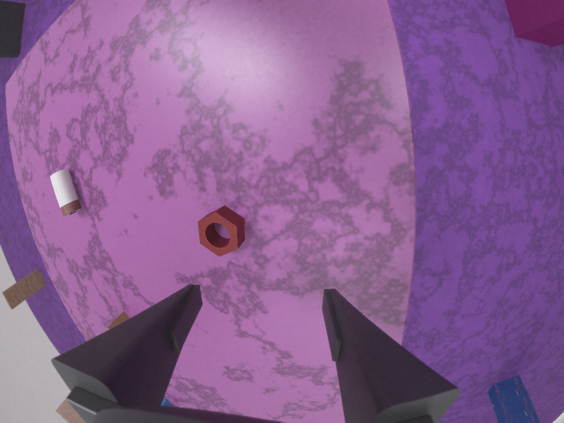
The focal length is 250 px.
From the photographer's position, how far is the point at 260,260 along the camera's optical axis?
0.204 meters

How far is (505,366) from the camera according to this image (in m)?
1.067

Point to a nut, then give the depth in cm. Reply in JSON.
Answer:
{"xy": [215, 238], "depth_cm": 19.6}

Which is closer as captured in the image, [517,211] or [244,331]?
[244,331]

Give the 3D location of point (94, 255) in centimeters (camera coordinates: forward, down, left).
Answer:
(25.4, 5.5, 23.7)

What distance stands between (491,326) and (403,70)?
1604mm

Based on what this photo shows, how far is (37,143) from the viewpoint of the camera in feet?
0.730

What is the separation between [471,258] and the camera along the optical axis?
90.3cm

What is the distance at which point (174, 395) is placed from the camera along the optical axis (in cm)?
34.4

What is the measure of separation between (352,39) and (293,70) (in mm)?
46

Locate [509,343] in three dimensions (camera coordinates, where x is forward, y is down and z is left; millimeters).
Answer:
(1001, 864, -1494)

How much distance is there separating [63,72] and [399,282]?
415 millimetres

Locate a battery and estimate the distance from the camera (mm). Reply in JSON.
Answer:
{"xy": [65, 192], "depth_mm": 207}

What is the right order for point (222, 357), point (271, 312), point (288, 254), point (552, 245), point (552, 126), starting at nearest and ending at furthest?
1. point (288, 254)
2. point (271, 312)
3. point (222, 357)
4. point (552, 126)
5. point (552, 245)

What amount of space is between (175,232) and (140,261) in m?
0.069

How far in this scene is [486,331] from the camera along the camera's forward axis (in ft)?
3.299

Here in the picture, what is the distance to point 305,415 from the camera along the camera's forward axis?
0.285m

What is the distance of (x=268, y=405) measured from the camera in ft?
0.949

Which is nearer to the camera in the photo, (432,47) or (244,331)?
(244,331)
